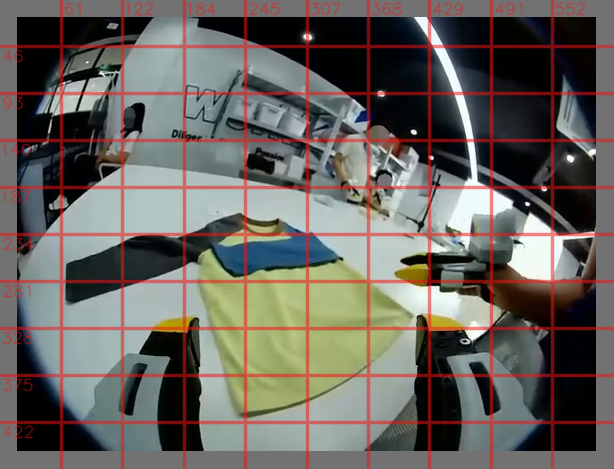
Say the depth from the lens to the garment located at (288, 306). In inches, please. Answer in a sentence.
That's 10.6 inches.
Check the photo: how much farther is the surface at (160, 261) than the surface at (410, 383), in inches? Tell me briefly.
by 2.0 inches
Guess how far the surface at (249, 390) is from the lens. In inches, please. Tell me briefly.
Maybe 5.2 inches.
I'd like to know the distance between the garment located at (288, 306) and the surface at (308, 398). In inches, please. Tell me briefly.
About 5.6 inches apart.
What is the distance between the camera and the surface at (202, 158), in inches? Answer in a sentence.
It's about 57.8 inches away.
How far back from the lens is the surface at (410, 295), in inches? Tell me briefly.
17.3 inches.
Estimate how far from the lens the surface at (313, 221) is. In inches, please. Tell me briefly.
Around 29.2 inches.
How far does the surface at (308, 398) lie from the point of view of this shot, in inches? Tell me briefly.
Roughly 5.7 inches from the viewpoint.
